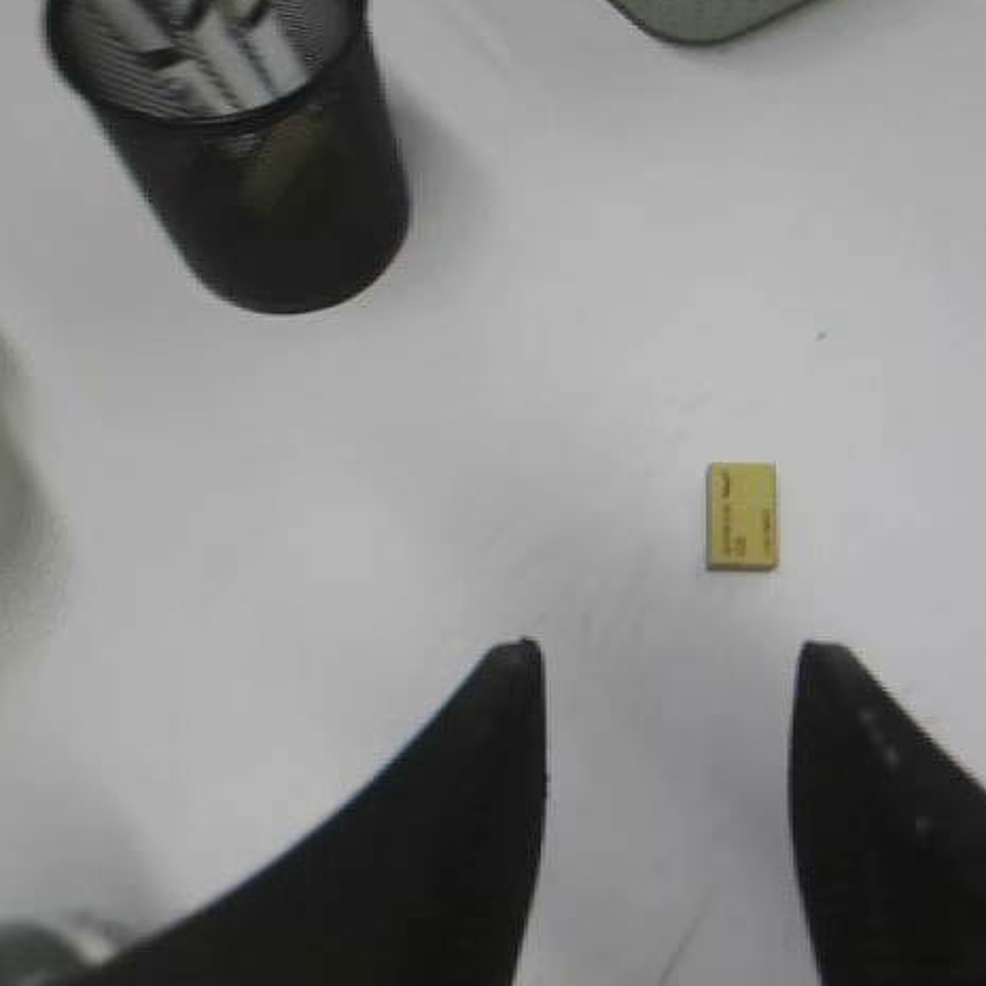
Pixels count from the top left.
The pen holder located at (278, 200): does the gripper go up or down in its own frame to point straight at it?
Up.
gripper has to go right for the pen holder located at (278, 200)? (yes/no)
No.
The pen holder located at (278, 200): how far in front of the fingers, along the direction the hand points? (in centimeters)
20.5 cm.
